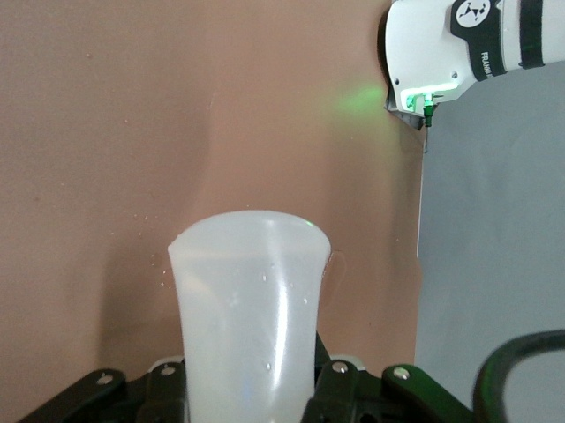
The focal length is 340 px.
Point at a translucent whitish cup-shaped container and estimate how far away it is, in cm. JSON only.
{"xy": [248, 268], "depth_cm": 11.8}
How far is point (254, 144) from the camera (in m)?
0.31
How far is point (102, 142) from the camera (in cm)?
20.7
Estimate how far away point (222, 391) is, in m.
0.11
